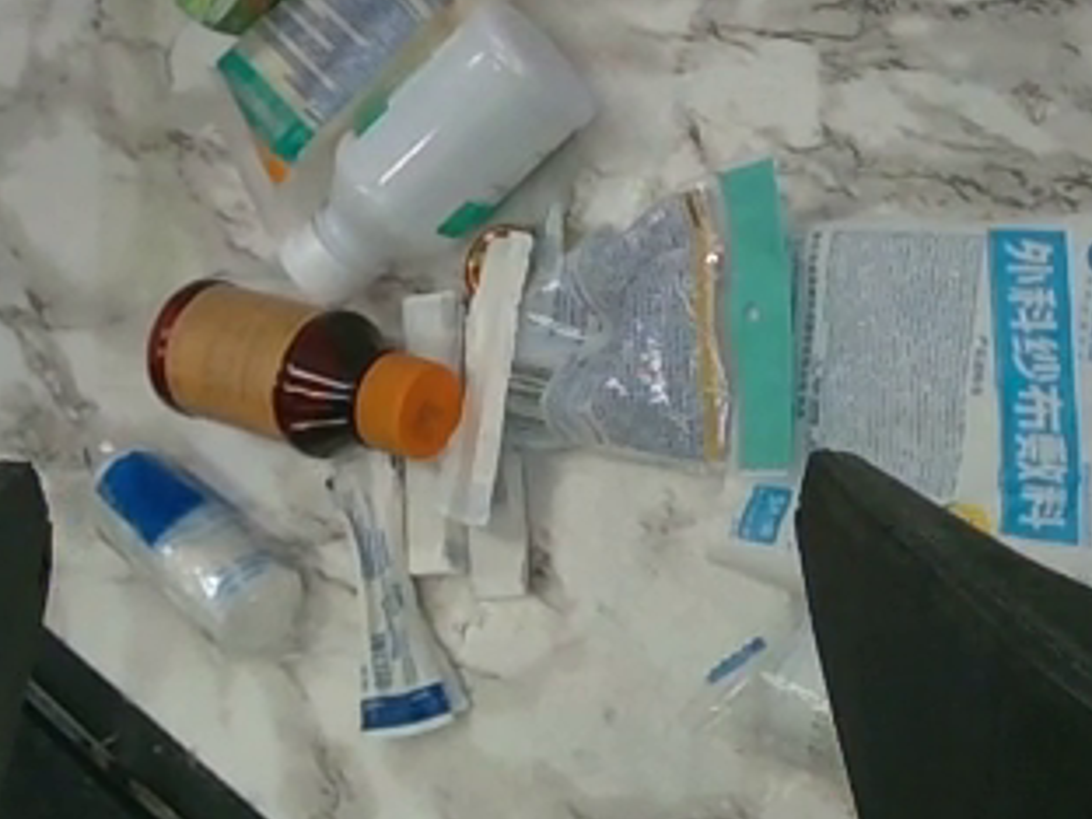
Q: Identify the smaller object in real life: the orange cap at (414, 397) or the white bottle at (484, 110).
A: The orange cap.
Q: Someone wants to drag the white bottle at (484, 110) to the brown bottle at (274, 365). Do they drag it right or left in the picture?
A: Left.
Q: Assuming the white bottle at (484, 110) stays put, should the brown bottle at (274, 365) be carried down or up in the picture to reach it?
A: Up.
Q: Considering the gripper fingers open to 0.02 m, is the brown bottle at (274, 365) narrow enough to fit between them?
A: Nope.
